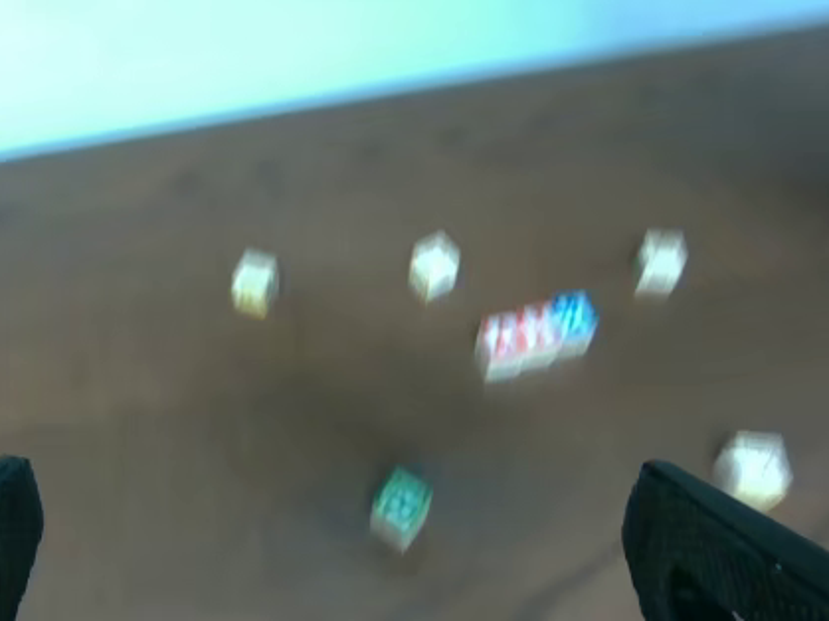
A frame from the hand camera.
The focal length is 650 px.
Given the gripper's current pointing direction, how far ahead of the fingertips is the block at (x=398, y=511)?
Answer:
0.239 meters from the fingertips.
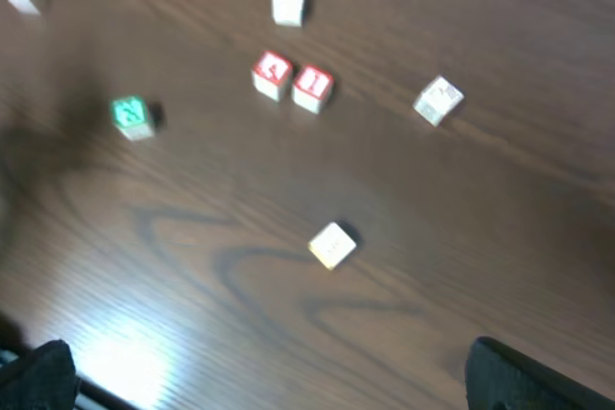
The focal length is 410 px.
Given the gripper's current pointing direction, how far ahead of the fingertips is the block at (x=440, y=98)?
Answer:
0.344 meters from the fingertips.
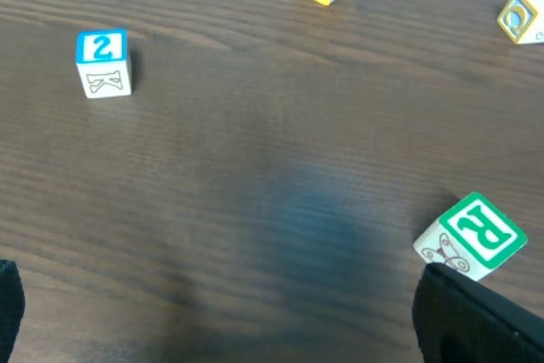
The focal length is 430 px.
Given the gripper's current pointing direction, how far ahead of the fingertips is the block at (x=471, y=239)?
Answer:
0.080 meters from the fingertips.
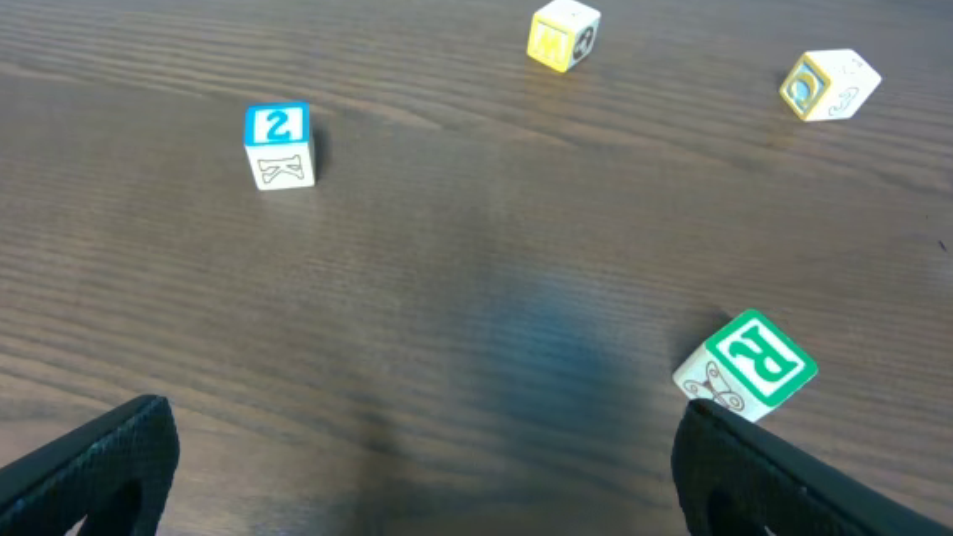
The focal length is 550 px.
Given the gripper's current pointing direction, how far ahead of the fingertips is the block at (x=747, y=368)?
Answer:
0.080 meters from the fingertips.
